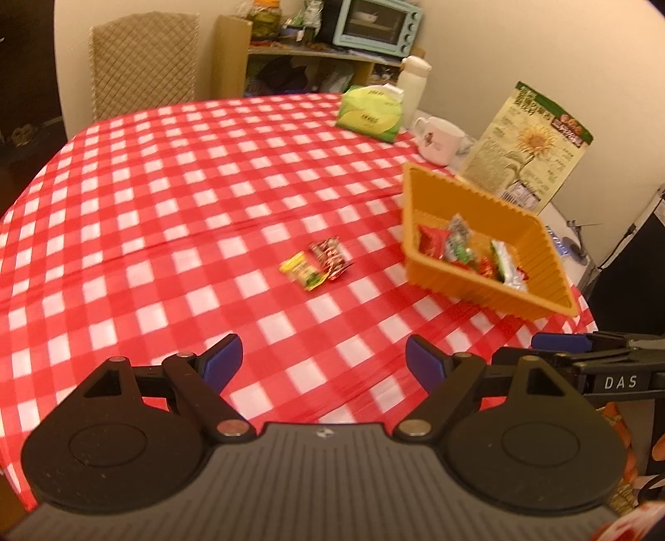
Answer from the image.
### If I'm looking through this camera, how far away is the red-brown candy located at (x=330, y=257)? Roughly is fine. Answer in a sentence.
The depth is 36 centimetres.

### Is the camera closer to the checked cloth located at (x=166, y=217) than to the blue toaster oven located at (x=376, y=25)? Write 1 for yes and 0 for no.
1

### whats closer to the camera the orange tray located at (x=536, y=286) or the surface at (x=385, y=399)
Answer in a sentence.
The surface at (x=385, y=399) sits closer.

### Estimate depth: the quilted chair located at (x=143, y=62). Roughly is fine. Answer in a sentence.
The camera is 84 centimetres from the quilted chair located at (x=143, y=62).

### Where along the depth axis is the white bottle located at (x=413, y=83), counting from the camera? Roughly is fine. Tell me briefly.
Roughly 64 centimetres.

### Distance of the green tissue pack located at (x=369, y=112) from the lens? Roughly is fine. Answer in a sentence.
Its depth is about 59 centimetres.

